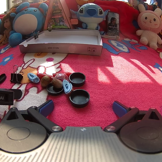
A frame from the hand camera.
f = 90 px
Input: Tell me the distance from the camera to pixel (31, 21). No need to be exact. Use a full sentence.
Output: Pixel (31, 21) has a depth from the camera of 38 cm.
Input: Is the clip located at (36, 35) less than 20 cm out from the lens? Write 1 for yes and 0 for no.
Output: 0
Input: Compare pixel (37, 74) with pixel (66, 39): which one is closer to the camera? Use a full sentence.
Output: Out of pixel (37, 74) and pixel (66, 39), closest to the camera is pixel (37, 74).
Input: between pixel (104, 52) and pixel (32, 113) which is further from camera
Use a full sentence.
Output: Between pixel (104, 52) and pixel (32, 113), the greater distance from the camera belongs to pixel (104, 52).
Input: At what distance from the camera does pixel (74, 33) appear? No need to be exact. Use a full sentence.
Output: The camera is separated from pixel (74, 33) by 44 cm.
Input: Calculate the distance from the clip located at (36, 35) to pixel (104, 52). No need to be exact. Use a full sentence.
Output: The segment joining the clip located at (36, 35) and pixel (104, 52) has a length of 33 cm.
